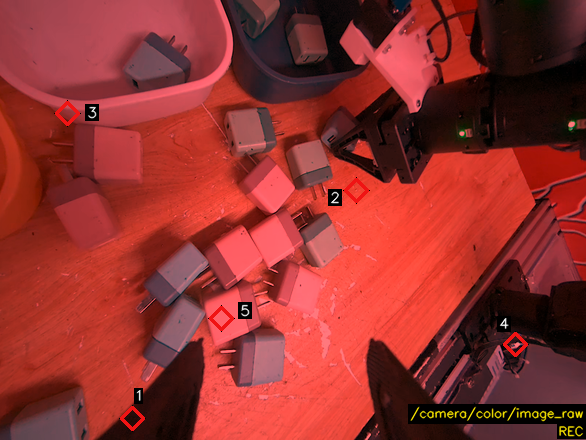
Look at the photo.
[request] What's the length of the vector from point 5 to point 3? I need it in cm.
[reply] approx 18.7 centimeters
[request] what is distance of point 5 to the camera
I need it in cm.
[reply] The camera is 21.8 centimeters from point 5.
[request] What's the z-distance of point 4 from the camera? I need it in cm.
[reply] Roughly 45.0 centimeters from the viewpoint.
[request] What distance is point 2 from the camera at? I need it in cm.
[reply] 33.3 centimeters, roughly.
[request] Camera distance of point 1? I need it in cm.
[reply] Its depth is about 6.0 centimeters.
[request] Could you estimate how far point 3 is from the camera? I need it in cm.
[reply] Maybe 16.5 centimeters.
